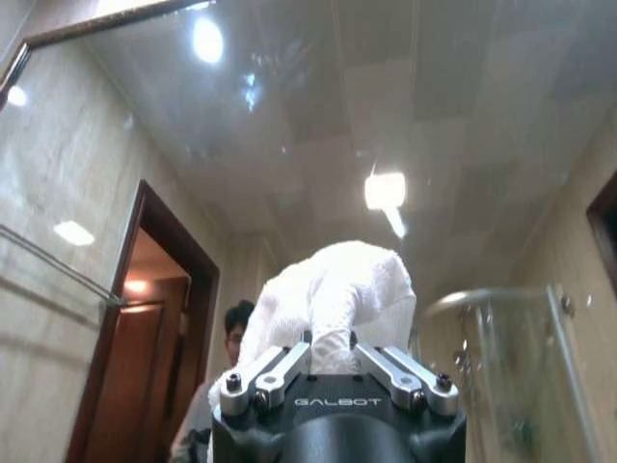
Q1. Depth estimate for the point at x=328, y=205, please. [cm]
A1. 178 cm

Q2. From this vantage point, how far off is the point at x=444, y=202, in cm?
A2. 175 cm

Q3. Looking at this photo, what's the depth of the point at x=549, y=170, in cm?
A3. 160 cm

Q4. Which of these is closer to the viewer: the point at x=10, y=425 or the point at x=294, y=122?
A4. the point at x=10, y=425

